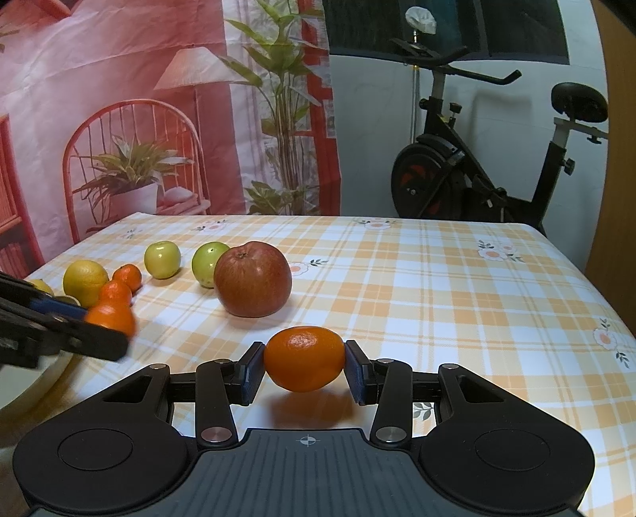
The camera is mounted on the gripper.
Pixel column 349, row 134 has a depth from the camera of 135.9 centimetres.
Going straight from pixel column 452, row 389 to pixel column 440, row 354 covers 12.7 centimetres.
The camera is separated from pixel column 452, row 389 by 7.3 centimetres.
